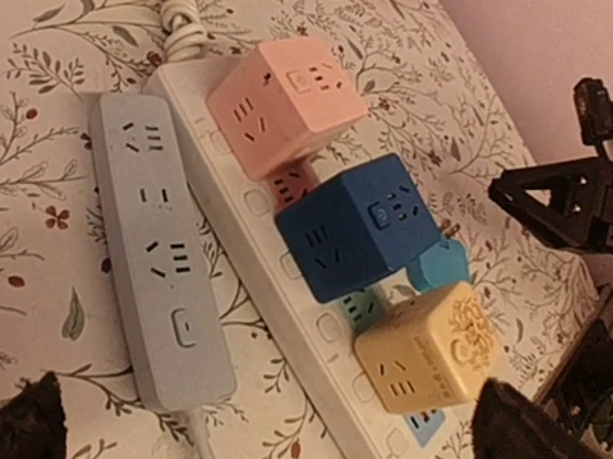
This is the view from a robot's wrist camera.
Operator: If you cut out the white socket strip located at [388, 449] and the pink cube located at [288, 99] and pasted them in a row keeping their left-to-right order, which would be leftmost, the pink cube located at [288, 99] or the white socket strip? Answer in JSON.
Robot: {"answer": "the pink cube"}
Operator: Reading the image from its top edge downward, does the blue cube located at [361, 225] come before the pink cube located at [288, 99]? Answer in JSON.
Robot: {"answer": "no"}
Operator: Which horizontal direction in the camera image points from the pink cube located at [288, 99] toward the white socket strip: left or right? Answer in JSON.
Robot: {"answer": "right"}
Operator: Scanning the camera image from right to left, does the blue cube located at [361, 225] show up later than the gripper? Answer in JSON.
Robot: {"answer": "no"}
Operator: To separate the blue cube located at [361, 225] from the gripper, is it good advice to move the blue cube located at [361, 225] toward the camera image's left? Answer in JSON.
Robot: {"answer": "no"}
